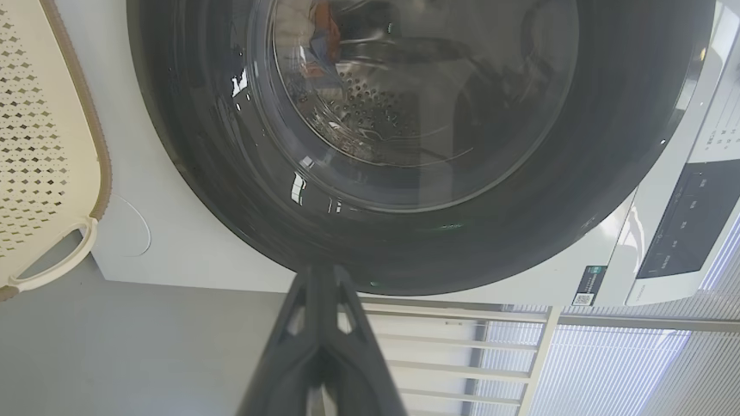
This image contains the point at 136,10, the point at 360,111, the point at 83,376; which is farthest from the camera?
the point at 83,376

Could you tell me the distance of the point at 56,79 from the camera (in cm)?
38.1

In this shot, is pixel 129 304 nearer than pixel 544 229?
No

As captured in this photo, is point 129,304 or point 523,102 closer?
point 523,102

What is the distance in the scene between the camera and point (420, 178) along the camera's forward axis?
0.450 metres

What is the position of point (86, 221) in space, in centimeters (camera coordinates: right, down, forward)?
(-29.7, 1.5, 41.8)

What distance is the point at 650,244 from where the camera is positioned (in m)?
0.487

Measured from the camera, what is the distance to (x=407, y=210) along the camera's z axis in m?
0.457

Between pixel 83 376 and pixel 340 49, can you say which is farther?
pixel 83 376

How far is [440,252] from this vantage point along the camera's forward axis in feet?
1.478

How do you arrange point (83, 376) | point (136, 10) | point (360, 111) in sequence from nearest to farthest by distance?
point (136, 10), point (360, 111), point (83, 376)

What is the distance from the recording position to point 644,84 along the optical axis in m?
0.351

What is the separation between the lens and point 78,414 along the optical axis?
1.819 feet

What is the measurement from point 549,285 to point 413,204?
19.9cm

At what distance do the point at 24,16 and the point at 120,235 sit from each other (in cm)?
26.5

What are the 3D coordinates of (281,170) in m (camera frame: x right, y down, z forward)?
(-0.094, -0.039, 0.448)

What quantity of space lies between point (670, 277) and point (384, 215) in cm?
34.8

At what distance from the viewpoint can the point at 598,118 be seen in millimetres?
373

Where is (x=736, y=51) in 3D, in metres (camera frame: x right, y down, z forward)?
(0.310, -0.133, 0.371)

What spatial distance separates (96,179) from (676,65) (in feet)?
1.775

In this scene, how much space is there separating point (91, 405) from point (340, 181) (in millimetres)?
504

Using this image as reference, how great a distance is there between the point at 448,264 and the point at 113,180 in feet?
1.272

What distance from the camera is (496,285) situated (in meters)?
0.513
